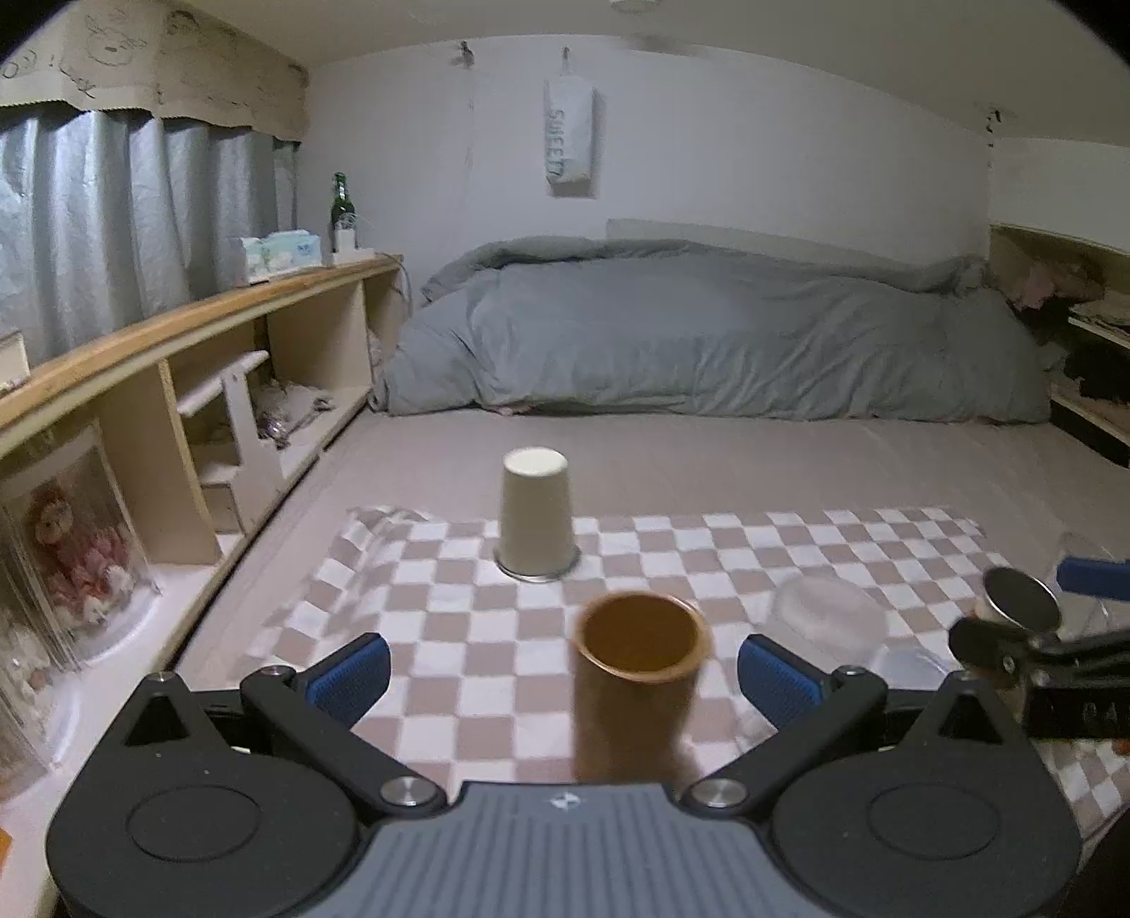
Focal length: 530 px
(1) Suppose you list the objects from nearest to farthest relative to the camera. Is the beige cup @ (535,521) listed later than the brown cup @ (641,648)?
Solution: Yes.
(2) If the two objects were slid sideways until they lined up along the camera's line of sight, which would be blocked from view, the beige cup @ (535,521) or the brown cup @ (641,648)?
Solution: The beige cup.
